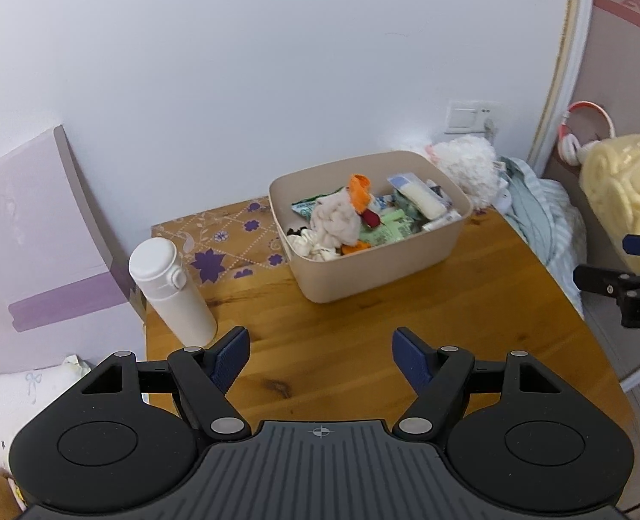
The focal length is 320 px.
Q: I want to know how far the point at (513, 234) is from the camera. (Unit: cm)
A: 61.9 centimetres
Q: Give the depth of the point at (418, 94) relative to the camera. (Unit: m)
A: 0.600 metres
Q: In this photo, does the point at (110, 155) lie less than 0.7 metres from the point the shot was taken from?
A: Yes
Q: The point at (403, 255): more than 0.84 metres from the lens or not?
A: No
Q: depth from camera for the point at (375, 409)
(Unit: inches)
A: 15.7 inches
